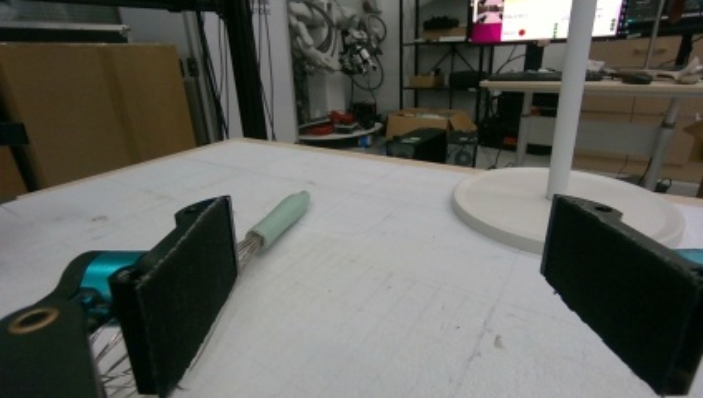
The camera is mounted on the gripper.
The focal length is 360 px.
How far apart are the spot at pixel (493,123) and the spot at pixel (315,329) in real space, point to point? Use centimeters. 283.2 centimeters.
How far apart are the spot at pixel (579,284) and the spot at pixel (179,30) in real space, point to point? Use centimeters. 252.7 centimeters.
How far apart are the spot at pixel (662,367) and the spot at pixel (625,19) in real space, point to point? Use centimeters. 190.0 centimeters.
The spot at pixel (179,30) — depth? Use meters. 2.130 meters.
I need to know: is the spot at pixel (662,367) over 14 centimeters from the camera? No.
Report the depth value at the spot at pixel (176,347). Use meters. 0.068 meters.
